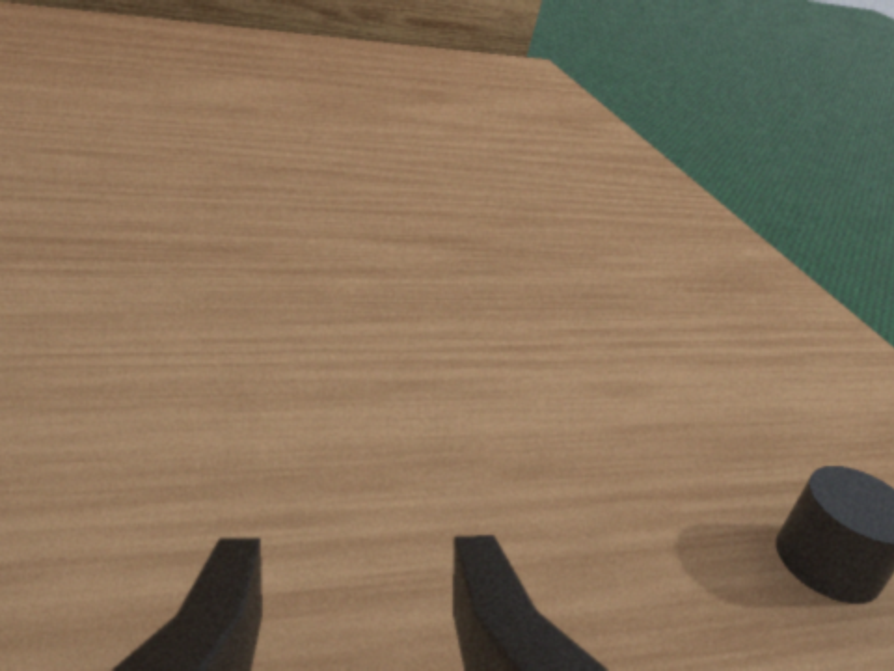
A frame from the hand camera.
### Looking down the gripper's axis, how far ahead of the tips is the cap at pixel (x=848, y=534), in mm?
94 mm

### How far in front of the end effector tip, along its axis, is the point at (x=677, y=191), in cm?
35.2 cm

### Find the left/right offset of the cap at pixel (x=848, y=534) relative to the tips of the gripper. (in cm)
right: 12.3 cm

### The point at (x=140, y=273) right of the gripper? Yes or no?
no

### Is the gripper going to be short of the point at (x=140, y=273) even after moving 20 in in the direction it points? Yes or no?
no

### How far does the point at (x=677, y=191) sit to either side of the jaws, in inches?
right: 6.4 in

